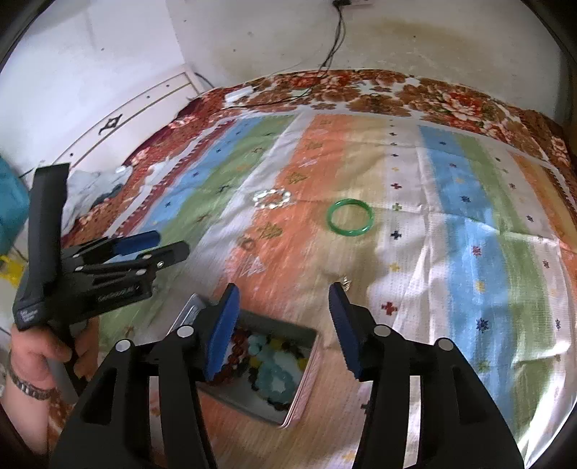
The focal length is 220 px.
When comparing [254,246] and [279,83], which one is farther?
[279,83]

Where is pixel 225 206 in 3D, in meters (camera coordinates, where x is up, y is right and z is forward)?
(0.057, -0.116, 0.404)

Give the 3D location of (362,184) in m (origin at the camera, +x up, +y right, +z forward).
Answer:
(0.093, 0.134, 0.374)

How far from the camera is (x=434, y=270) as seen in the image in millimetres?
246

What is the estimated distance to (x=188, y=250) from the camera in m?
0.192

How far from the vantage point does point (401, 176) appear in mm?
371

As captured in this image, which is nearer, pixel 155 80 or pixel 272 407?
pixel 272 407

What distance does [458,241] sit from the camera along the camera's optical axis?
257 mm

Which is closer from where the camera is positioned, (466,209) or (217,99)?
(466,209)

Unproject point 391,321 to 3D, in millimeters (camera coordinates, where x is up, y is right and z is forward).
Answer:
(-95, 115, 215)

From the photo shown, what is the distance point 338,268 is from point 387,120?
1.700 ft

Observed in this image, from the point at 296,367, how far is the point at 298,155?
422 mm

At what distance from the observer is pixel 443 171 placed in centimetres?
36.2

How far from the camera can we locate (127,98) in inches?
27.45

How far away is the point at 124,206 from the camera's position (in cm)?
50.0

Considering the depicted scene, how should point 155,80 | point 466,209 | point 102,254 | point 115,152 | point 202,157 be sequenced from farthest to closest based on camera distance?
point 155,80
point 115,152
point 202,157
point 466,209
point 102,254

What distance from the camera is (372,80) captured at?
0.696 m

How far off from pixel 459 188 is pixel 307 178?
307 millimetres

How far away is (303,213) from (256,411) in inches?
11.44

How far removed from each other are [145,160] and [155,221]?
1.371ft

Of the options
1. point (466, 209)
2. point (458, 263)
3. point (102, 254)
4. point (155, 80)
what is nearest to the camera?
point (102, 254)

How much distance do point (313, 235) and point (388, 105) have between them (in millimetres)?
617

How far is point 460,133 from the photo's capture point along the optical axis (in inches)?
18.34
